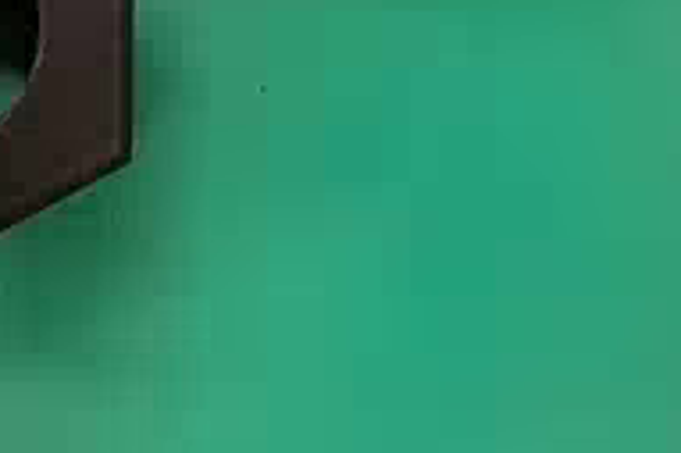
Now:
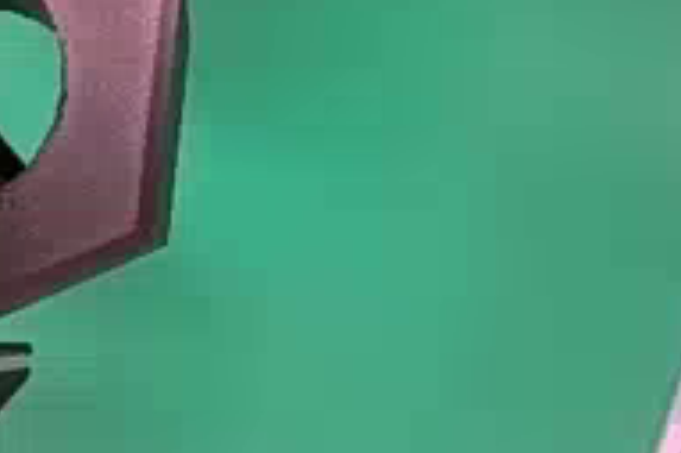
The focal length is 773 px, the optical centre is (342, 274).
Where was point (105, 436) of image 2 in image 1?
out of view
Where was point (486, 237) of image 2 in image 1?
out of view
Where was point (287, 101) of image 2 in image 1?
[516, 18]
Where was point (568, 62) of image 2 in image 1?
out of view
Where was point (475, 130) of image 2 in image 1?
out of view
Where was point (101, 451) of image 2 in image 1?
out of view
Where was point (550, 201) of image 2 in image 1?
out of view
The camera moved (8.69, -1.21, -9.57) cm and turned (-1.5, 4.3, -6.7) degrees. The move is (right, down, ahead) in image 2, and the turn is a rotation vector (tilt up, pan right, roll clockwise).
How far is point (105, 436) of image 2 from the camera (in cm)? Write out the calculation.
Match in image 1: out of view, so can't triangulate
Depth ~ 40.3 cm
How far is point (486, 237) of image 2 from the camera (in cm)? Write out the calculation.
Match in image 1: out of view, so can't triangulate
Depth ~ 45.2 cm
